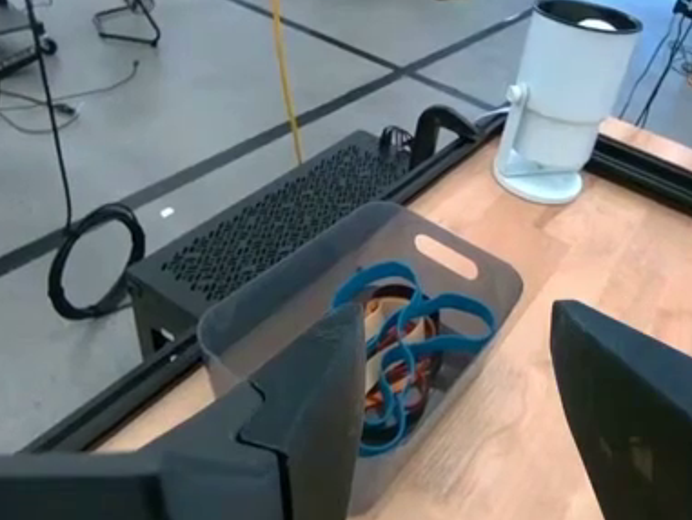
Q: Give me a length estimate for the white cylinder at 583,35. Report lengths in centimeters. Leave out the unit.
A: 17.1
